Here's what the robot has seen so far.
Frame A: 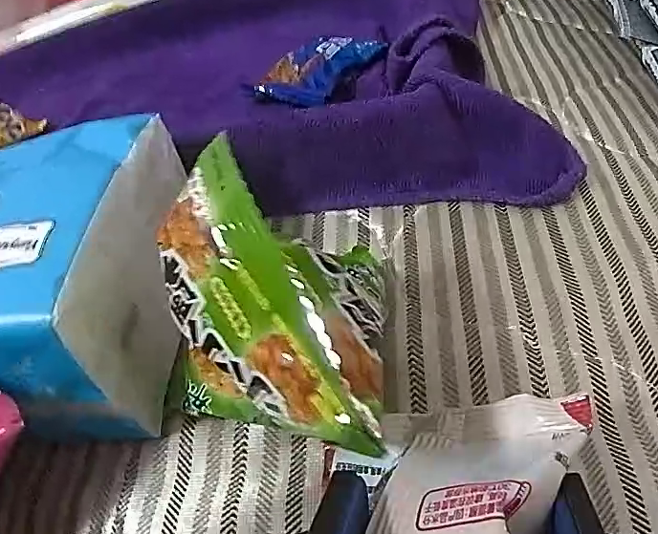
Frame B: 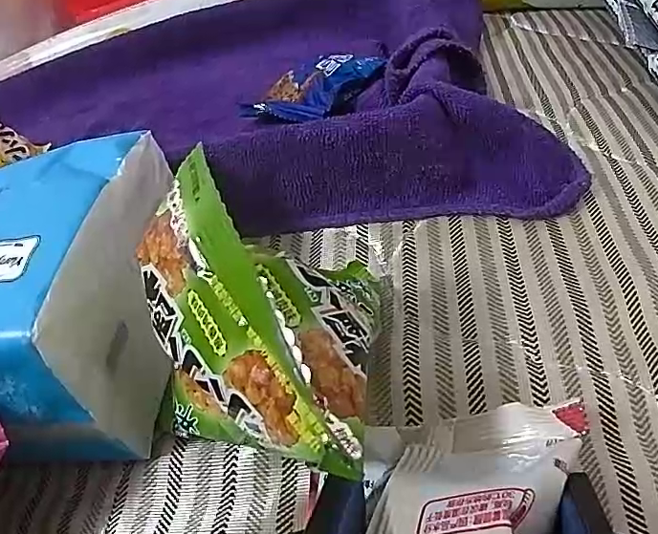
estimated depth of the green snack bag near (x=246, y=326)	10.0 centimetres
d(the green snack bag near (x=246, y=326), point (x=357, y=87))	18.5 centimetres
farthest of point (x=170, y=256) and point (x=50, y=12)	point (x=50, y=12)
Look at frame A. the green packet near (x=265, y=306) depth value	10.8 centimetres
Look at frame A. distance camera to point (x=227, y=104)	27.5 centimetres
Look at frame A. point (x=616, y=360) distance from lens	14.3 centimetres
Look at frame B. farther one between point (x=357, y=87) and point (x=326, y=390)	point (x=357, y=87)
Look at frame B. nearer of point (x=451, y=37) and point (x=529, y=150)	point (x=529, y=150)
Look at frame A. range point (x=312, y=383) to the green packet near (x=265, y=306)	1.7 centimetres
